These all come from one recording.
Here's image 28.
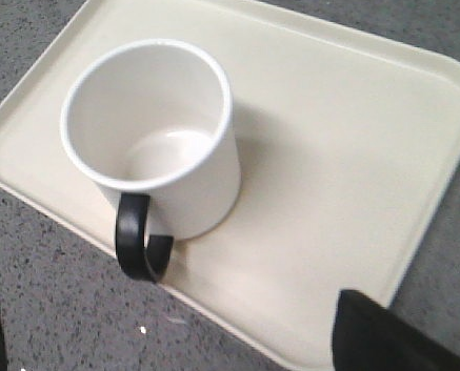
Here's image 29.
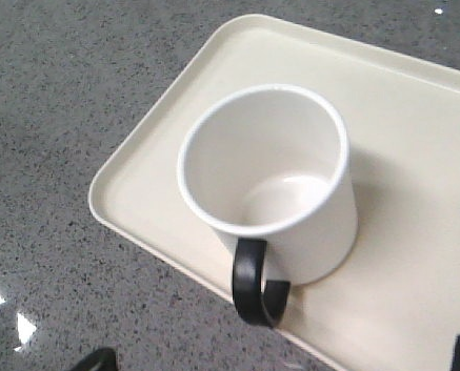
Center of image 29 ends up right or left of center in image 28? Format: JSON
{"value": "left"}
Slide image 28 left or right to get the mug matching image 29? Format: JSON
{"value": "right"}
